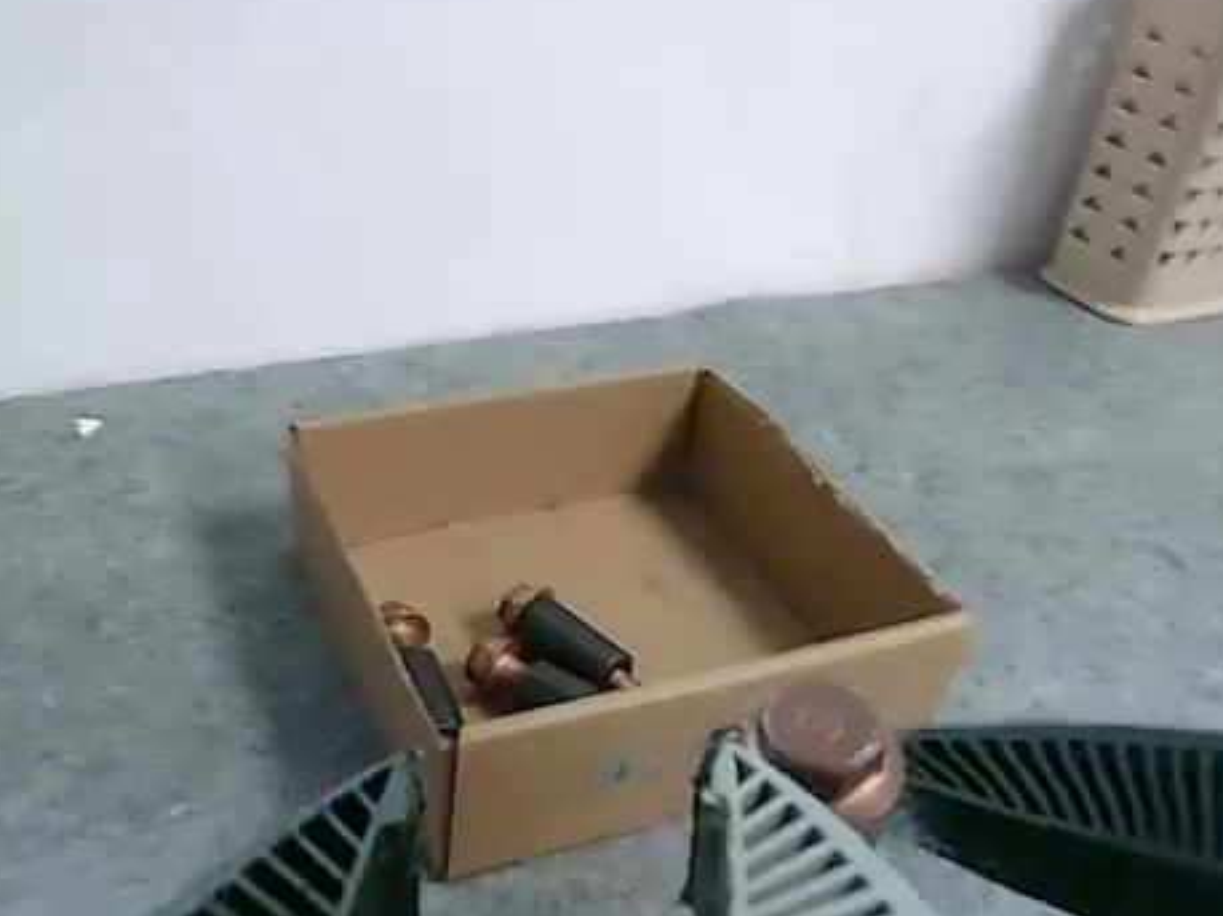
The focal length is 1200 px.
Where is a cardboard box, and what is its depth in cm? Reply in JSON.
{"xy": [647, 495], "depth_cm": 45.4}
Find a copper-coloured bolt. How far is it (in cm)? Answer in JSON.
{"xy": [821, 733], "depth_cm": 14.7}
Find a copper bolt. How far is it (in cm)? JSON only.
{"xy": [412, 615], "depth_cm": 36.4}
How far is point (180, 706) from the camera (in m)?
0.354
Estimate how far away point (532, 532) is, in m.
0.430
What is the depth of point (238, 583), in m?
0.402
